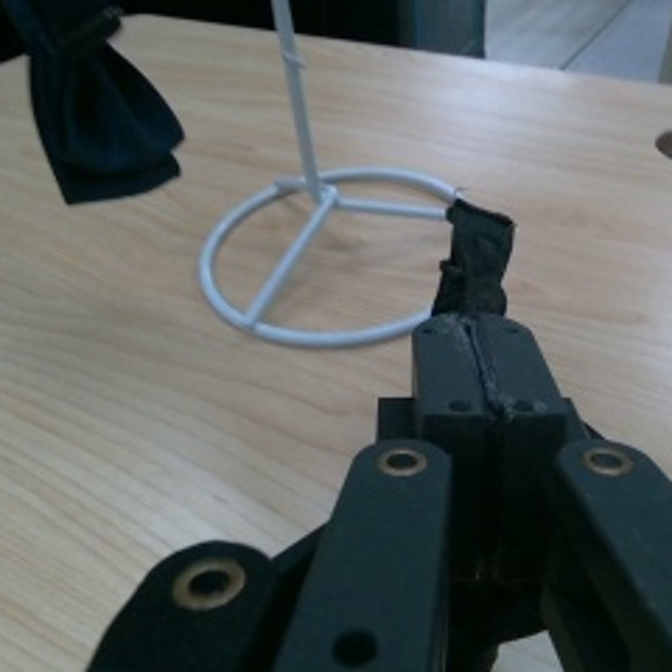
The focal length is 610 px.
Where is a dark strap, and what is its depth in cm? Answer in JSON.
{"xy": [107, 127], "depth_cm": 18.7}
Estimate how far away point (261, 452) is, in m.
0.210
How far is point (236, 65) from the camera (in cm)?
48.0
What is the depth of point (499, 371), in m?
0.092
